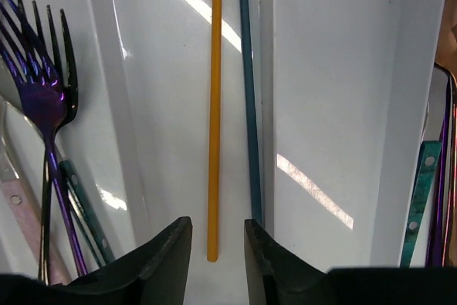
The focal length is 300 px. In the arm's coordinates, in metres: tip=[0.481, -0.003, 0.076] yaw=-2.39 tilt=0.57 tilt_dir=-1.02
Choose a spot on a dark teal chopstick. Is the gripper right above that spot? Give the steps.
Dark teal chopstick: pixel (255, 170)
Going straight down, the gripper lands at: (211, 194)
Gap right in the image ≈ 0.028 m
Gap up in the image ≈ 0.015 m
Image right, in the arm's axes = (cos(yaw), sin(yaw)) = (cos(-2.39), sin(-2.39)) = (-0.731, -0.683)
Image up, in the arm's axes = (-sin(yaw), cos(yaw)) = (0.683, -0.731)
Move = gap right * image right + gap up * image up = 0.028 * (-0.731, -0.683) + 0.015 * (0.683, -0.731) = (-0.010, -0.030) m
New position = tip + move = (0.481, -0.003) + (-0.010, -0.030) = (0.471, -0.033) m
Distance to move = sqrt((-0.010)^2 + (-0.030)^2) = 0.032 m
Lined up (within 0.02 m)? 0.032 >= 0.02, so no
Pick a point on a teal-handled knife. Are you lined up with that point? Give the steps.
Teal-handled knife: pixel (431, 146)
Going straight down, the gripper lands at: (211, 194)
Gap right in the image ≈ 0.138 m
Gap up in the image ≈ 0.030 m
Image right, in the arm's axes = (cos(yaw), sin(yaw)) = (cos(-2.39), sin(-2.39)) = (-0.731, -0.683)
Image up, in the arm's axes = (-sin(yaw), cos(yaw)) = (0.683, -0.731)
Move = gap right * image right + gap up * image up = 0.138 * (-0.731, -0.683) + 0.030 * (0.683, -0.731) = (-0.080, -0.116) m
New position = tip + move = (0.481, -0.003) + (-0.080, -0.116) = (0.401, -0.119) m
Distance to move = sqrt((-0.080)^2 + (-0.116)^2) = 0.141 m
Lined up (within 0.02 m)? 0.141 >= 0.02, so no
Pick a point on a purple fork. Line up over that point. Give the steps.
Purple fork: pixel (40, 88)
Going straight down, the gripper lands at: (211, 194)
Gap right in the image ≈ -0.088 m
Gap up in the image ≈ 0.064 m
Image right, in the arm's axes = (cos(yaw), sin(yaw)) = (cos(-2.39), sin(-2.39)) = (-0.731, -0.683)
Image up, in the arm's axes = (-sin(yaw), cos(yaw)) = (0.683, -0.731)
Move = gap right * image right + gap up * image up = -0.088 * (-0.731, -0.683) + 0.064 * (0.683, -0.731) = (0.108, 0.013) m
New position = tip + move = (0.481, -0.003) + (0.108, 0.013) = (0.589, 0.010) m
Distance to move = sqrt(0.108^2 + 0.013^2) = 0.109 m
Lined up to begin with (within 0.02 m)? 0.109 >= 0.02, so no
